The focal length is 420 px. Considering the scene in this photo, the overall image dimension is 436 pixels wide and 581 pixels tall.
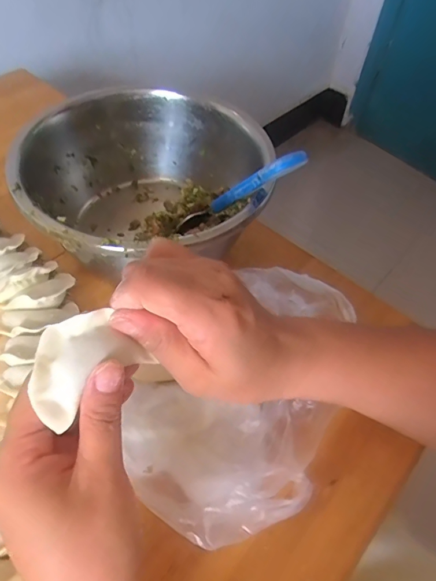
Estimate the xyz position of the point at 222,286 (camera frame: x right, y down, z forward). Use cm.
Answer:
(0.2, -0.2, 20.6)

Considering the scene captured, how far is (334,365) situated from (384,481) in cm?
11.2

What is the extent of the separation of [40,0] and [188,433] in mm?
752

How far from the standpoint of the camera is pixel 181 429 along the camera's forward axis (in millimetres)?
297

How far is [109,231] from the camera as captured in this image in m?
0.420

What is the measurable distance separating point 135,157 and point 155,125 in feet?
0.138

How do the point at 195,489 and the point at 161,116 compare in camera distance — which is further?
the point at 161,116

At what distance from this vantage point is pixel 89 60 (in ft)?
2.588

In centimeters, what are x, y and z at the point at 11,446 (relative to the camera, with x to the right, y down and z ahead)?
(-8.8, 6.7, 17.8)

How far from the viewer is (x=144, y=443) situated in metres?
0.285

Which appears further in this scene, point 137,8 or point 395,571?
point 137,8

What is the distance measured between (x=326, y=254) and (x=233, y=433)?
170.5cm

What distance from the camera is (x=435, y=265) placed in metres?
1.623

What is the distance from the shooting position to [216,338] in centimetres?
19.7

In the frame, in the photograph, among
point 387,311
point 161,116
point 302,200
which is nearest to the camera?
point 387,311

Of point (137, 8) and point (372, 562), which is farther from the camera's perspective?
point (137, 8)

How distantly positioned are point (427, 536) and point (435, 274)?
4.649ft

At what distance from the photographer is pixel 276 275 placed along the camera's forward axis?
1.189 feet

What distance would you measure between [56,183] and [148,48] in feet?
5.317

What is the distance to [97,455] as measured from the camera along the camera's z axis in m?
0.184

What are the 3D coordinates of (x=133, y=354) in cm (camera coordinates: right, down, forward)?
(-4.3, 3.3, 21.4)

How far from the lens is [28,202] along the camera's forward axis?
307mm

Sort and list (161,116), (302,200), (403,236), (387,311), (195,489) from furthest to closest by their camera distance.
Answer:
(302,200) > (403,236) > (161,116) > (387,311) > (195,489)
